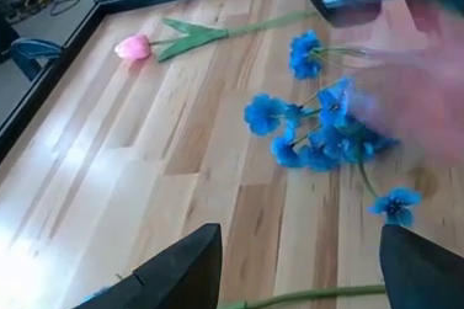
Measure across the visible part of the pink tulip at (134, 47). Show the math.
Physical size ≈ 4.6 cm
Endpoints: (116, 52), (148, 44)
Size in the image = sqrt((148 - 116)^2 + (52 - 44)^2) = 33 px
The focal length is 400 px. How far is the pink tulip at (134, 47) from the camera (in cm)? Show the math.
Distance = focal length * physical size / size in the image = 400 * 4.6 / 33 = 55.8 cm
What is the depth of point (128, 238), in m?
0.35
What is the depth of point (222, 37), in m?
0.53
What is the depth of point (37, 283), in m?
0.34
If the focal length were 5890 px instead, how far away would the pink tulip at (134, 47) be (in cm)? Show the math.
Distance = focal length * physical size / size in the image = 5890 * 4.6 / 33 = 821.0 cm
